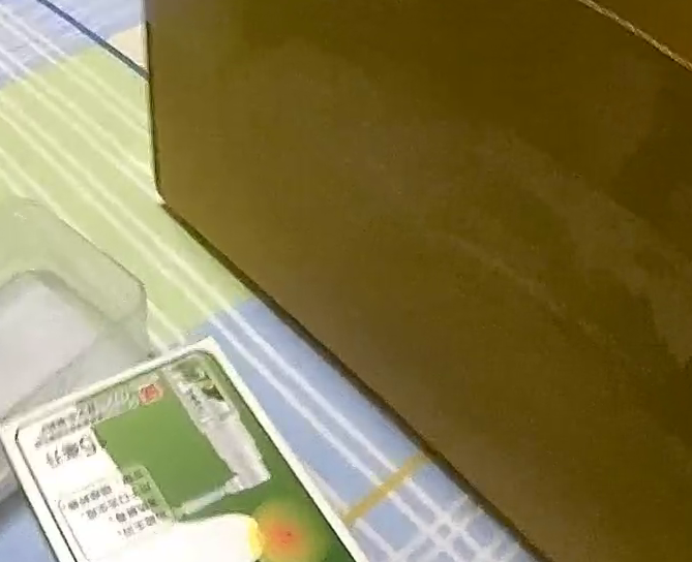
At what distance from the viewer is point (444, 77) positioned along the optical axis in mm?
130

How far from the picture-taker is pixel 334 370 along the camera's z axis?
8.35 inches

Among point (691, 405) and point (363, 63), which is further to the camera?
point (363, 63)

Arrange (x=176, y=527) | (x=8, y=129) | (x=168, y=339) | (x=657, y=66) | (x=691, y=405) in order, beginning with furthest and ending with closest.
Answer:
(x=8, y=129) → (x=168, y=339) → (x=176, y=527) → (x=691, y=405) → (x=657, y=66)

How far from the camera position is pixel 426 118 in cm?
13.8

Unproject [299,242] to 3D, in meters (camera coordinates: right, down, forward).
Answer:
(-0.011, -0.010, 0.192)

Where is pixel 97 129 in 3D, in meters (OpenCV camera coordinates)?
(-0.087, -0.057, 0.266)

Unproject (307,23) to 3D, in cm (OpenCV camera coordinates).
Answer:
(-0.6, -5.1, 14.8)

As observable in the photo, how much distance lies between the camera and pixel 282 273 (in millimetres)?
205

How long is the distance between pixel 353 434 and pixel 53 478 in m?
0.08

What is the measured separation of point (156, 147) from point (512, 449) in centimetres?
13.3

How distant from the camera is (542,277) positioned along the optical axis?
0.14 metres

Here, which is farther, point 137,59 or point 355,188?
point 137,59

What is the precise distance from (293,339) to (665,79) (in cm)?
13.9

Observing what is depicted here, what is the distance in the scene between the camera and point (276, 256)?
204 mm

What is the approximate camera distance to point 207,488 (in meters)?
0.15

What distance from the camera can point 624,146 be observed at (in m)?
0.11

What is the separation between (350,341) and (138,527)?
2.99 inches

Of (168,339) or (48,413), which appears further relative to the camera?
(168,339)

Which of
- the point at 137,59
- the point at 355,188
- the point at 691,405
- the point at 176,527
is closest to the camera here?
the point at 691,405

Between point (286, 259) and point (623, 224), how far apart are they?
0.10m

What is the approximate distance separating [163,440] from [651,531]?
0.335 feet

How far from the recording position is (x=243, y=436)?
157 mm
